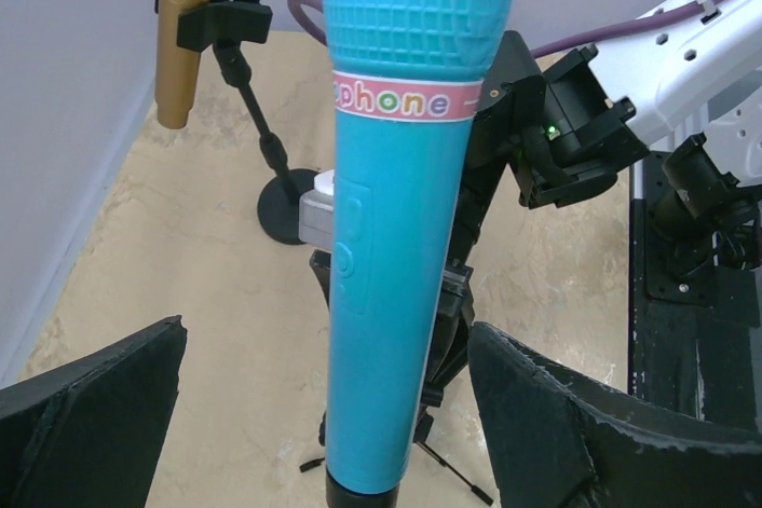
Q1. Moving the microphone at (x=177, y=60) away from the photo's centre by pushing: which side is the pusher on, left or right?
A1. right

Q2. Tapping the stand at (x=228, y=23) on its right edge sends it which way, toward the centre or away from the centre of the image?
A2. away from the centre

